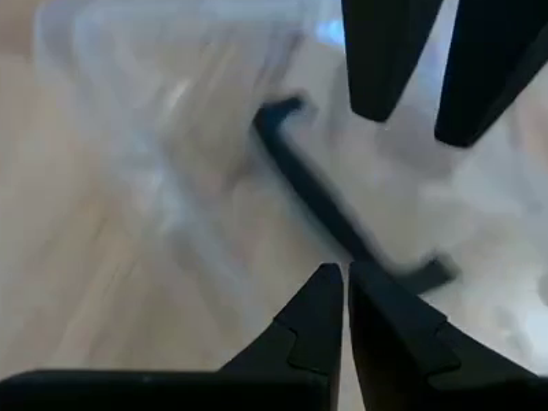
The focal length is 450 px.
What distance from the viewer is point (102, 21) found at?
20.9 centimetres

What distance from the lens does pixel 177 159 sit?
175mm

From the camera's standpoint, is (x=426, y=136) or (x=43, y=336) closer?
(x=43, y=336)

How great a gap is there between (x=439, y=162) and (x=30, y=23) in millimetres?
203

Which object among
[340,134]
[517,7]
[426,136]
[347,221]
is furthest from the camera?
[426,136]

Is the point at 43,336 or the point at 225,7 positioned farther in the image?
the point at 225,7

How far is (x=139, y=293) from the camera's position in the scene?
0.454 ft

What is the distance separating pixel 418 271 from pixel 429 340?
4.81 inches

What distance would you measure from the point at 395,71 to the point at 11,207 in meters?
0.122

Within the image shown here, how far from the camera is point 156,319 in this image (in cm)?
13.6

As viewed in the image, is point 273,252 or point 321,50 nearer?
point 273,252

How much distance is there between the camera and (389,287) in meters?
0.086

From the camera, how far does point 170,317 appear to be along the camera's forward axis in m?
0.137

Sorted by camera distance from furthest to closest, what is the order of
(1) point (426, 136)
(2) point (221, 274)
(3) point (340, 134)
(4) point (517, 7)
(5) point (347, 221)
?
(1) point (426, 136) > (3) point (340, 134) > (5) point (347, 221) > (2) point (221, 274) > (4) point (517, 7)

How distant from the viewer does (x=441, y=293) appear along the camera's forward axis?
7.02 inches

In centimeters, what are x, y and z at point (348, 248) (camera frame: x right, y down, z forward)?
(3.0, 1.7, 17.6)

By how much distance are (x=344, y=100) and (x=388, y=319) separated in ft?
0.601

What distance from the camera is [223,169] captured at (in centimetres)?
17.9

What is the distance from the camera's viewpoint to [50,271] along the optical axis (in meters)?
0.134

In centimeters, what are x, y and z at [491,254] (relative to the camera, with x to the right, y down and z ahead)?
(10.1, 2.3, 20.2)

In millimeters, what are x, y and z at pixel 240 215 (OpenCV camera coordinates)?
(-12, 4, 168)

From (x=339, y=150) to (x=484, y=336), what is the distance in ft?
0.334

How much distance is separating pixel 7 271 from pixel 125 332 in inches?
1.49
